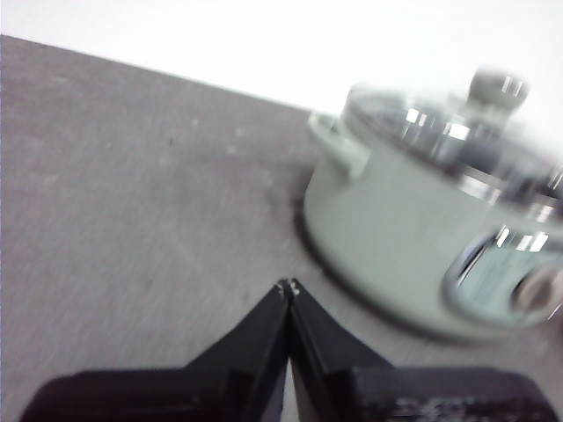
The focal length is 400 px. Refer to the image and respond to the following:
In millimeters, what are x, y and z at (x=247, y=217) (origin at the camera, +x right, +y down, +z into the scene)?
(-42, 6, 412)

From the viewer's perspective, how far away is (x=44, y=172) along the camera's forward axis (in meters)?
0.37

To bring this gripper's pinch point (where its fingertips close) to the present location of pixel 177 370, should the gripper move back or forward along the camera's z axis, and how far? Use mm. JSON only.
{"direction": "back", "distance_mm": 74}

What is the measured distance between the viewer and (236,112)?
2.221 feet

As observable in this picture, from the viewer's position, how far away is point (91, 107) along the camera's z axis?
20.42 inches

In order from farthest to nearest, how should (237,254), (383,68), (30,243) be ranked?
(383,68)
(237,254)
(30,243)

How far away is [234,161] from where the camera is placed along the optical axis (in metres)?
0.52

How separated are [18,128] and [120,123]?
115 mm

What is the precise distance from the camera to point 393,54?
2.602ft

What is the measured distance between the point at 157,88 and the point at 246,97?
0.17 metres

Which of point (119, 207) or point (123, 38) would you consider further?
point (123, 38)

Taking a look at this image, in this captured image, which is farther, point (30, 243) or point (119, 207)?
point (119, 207)

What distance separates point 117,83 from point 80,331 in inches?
18.96

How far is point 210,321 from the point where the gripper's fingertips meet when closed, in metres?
0.17

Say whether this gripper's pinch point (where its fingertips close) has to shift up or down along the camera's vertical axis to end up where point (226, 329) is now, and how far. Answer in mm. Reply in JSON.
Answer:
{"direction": "down", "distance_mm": 56}

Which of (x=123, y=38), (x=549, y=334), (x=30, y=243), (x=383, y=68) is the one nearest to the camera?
(x=30, y=243)

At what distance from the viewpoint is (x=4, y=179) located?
0.34m

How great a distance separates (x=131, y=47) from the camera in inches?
27.26

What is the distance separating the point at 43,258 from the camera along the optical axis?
284 millimetres

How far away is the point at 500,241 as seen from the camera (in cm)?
26.9

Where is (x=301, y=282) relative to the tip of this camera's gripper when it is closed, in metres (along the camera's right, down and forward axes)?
(0.012, 0.036, 0.217)

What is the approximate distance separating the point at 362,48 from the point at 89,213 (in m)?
0.62

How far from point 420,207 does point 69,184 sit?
306mm

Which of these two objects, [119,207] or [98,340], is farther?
[119,207]

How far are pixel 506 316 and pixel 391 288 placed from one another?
0.08m

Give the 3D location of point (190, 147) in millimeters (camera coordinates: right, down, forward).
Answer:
(-124, -82, 509)

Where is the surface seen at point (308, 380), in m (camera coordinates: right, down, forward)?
(0.005, 0.038, 0.090)
